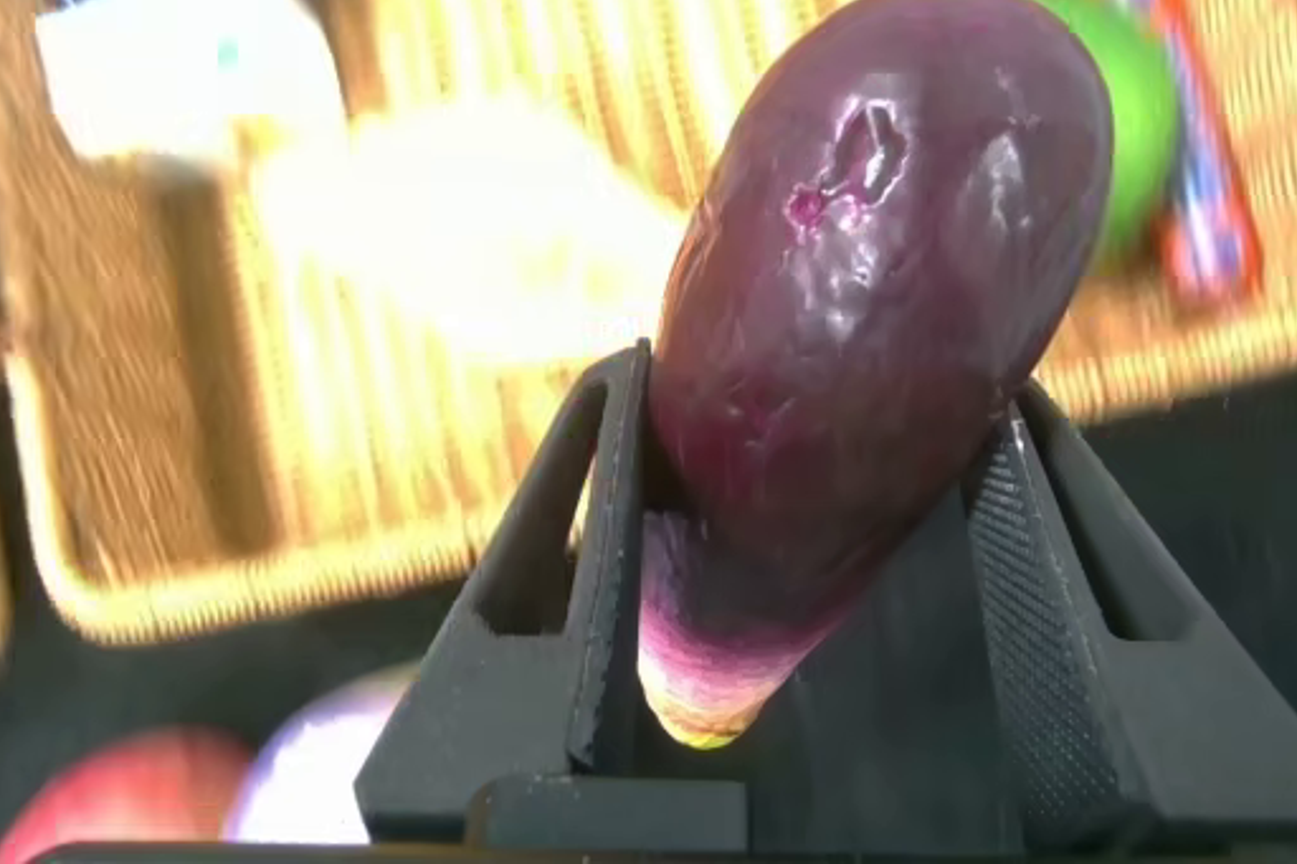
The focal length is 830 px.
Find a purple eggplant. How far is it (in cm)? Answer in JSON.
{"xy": [860, 307], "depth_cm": 8.5}
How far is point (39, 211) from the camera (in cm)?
25.9
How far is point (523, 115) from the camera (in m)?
0.309
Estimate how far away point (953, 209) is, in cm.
8.2
